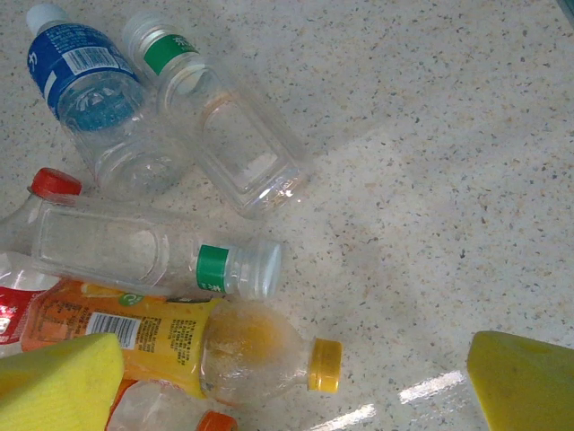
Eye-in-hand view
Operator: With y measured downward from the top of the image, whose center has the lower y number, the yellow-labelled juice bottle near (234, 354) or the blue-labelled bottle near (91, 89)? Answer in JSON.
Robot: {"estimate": "the blue-labelled bottle"}
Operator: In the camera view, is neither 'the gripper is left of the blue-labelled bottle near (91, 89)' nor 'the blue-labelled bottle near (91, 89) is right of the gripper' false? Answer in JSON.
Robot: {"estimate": "no"}
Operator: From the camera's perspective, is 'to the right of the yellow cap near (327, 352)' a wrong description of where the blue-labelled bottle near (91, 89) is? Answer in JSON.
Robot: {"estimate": "yes"}
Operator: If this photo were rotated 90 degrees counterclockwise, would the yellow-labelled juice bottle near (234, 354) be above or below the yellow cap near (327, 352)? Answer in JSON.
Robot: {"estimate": "below"}
